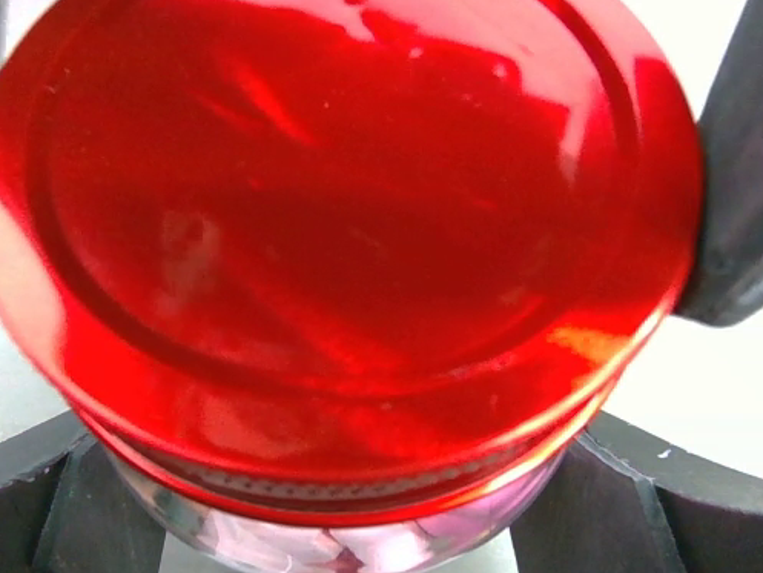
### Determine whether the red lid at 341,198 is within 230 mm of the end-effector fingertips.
Yes.

